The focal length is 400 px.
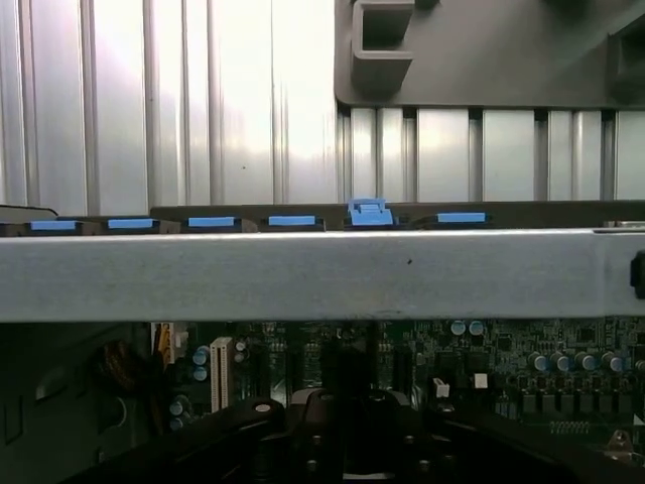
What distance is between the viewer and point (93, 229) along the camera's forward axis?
0.099 meters

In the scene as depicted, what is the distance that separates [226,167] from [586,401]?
246 mm

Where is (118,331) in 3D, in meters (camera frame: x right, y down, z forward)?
(-0.100, 0.041, 0.194)

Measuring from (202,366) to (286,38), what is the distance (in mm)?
201

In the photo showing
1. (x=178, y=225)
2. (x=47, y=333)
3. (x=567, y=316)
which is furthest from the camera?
(x=47, y=333)

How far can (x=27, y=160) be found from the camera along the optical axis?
245 mm

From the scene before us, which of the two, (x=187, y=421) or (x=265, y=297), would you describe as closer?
(x=265, y=297)

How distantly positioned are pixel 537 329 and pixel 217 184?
0.205 metres

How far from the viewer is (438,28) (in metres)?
0.233

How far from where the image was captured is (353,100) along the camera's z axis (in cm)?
23.6

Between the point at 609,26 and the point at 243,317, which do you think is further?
the point at 609,26

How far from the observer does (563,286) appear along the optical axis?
2.90 inches

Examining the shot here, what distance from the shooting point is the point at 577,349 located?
221 millimetres

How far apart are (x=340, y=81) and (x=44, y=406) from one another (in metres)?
0.214

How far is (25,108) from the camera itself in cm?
24.4

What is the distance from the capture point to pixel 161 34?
0.793 ft

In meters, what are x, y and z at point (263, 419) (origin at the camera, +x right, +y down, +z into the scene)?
(-0.014, 0.042, 0.096)

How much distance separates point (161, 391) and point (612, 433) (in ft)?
0.835

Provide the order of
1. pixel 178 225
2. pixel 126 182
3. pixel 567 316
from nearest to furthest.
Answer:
pixel 567 316 < pixel 178 225 < pixel 126 182

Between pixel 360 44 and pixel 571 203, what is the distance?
0.146 m

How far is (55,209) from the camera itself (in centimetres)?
24.5

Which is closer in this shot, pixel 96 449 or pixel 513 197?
pixel 96 449

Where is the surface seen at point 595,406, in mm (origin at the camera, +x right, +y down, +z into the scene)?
(153, 89, 219)
